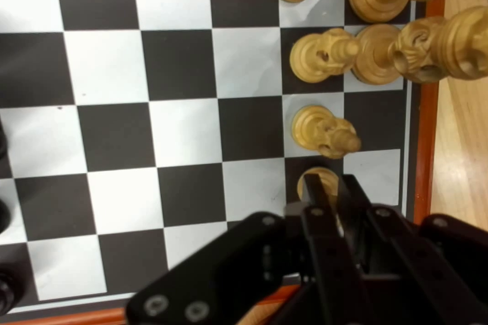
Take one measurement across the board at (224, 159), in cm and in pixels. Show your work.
Real size ≈ 25.6 cm
Edge pixels: (2, 159), (414, 159)
Size in the image = 414 - 2 = 412 px
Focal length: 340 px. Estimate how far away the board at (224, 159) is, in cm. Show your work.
Distance = focal length * real size / size in the image = 340 * 25.6 / 412 = 21.1 cm
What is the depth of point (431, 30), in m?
0.15
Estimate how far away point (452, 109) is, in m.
0.25
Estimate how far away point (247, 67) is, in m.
0.20
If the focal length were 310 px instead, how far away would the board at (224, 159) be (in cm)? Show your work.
Distance = focal length * real size / size in the image = 310 * 25.6 / 412 = 19.3 cm
